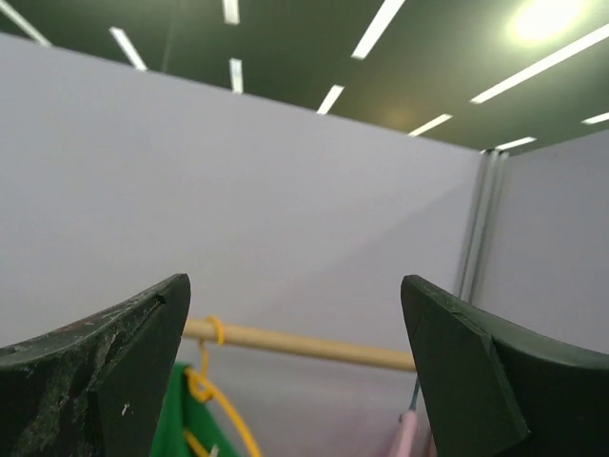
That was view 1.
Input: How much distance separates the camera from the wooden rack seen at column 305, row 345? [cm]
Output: 51
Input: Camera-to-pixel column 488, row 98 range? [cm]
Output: 255
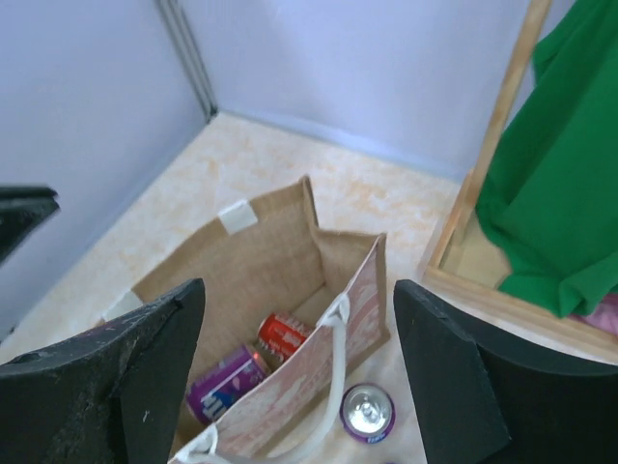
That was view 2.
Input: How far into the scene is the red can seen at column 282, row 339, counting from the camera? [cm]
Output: 54
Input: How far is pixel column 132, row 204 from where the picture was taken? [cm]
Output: 80
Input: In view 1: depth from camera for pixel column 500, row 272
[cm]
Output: 65
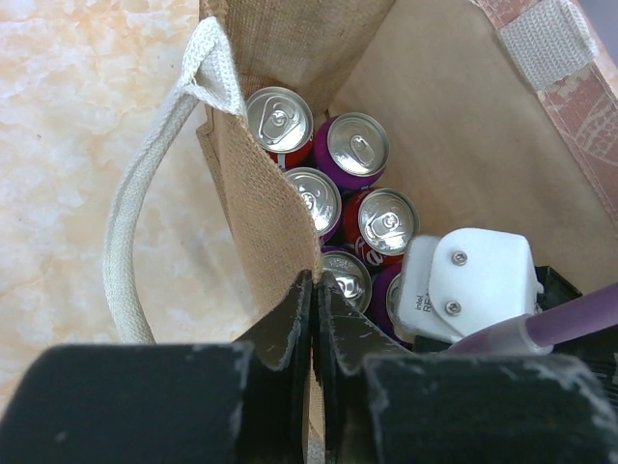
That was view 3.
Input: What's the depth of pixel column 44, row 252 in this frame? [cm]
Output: 32
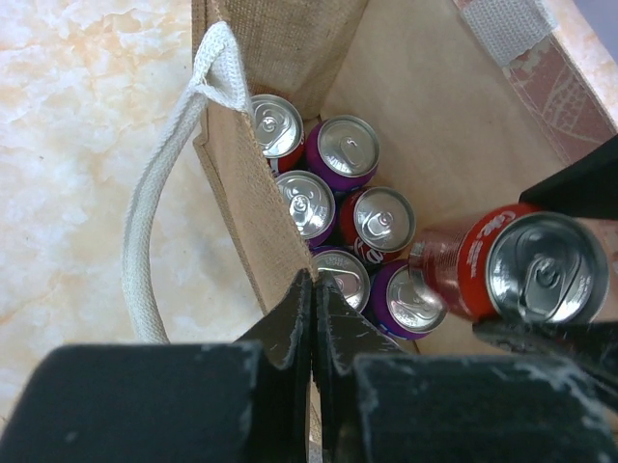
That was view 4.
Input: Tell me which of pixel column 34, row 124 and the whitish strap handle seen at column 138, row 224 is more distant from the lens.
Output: pixel column 34, row 124
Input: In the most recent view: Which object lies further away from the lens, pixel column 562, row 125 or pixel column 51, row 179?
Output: pixel column 51, row 179
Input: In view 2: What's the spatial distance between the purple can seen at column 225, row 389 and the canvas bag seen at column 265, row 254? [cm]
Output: 19
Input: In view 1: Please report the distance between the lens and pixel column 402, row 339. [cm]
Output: 69
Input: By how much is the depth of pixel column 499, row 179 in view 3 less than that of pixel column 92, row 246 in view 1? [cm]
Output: 38
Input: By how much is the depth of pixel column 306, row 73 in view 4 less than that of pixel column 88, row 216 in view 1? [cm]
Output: 33
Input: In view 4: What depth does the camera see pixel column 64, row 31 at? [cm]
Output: 38
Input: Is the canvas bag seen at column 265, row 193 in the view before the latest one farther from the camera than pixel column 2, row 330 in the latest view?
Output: no
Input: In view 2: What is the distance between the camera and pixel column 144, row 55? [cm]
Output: 78
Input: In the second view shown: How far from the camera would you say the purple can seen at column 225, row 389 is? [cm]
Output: 51
